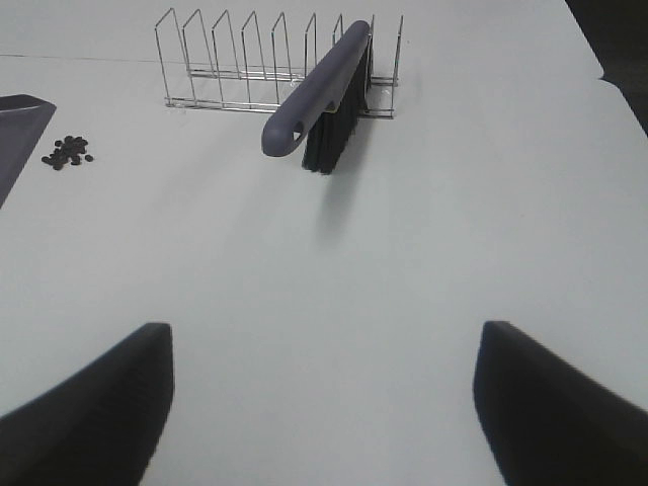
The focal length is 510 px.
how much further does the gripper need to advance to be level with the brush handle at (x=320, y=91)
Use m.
0.359

